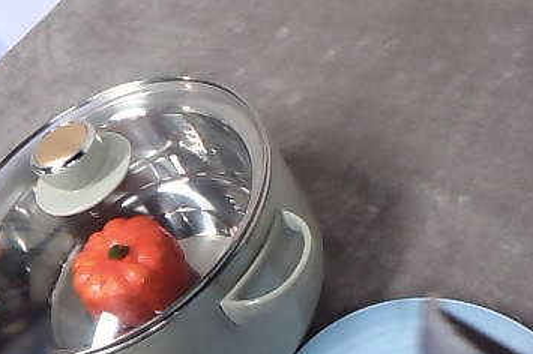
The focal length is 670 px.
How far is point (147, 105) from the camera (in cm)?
51.8
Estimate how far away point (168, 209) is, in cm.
56.6
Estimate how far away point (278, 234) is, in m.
0.41
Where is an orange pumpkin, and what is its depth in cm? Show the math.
Position in the image: (131, 272)
Edge pixels: (83, 300), (174, 240)
Apparent span = √((174 - 83)² + (300 - 240)²) = 109 px
Physical span ≈ 7.4 cm
Distance from the camera = focal length · physical span / apparent span = 670 · 7.4 / 109 = 45.5 cm
